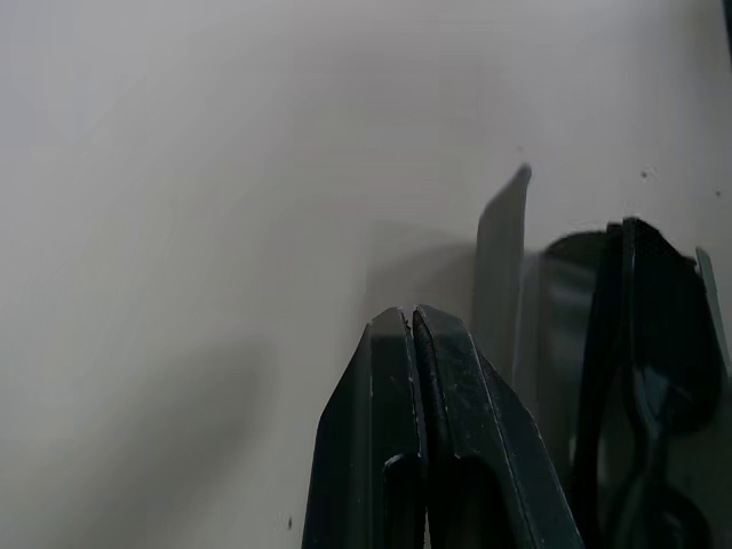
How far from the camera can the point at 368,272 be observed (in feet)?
0.47

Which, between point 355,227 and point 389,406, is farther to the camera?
point 355,227

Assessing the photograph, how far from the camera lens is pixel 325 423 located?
6.4cm

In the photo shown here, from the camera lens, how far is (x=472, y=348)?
73 mm

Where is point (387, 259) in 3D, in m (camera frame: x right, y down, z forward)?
(0.006, -0.007, 0.147)

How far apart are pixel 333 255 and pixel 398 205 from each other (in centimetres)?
3.0

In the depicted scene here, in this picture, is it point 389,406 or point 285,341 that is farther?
point 285,341

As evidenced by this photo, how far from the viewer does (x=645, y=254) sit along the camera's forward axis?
4.77 inches

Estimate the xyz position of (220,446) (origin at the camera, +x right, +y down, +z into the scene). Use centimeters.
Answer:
(-3.8, 4.3, 11.6)

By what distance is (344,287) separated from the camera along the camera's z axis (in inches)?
5.53

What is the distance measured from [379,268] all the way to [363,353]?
74mm

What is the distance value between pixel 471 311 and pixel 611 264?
0.04m

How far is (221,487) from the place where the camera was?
112 mm

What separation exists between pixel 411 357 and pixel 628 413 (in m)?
0.07

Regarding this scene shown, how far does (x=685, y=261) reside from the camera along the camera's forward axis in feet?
0.41

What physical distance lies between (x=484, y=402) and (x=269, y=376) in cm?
7.6

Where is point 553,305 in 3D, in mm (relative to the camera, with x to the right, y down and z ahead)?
(58, 8, 141)

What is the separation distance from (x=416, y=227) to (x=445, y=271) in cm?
1.8

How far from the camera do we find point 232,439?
0.12m

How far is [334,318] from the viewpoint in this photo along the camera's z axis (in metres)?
0.14
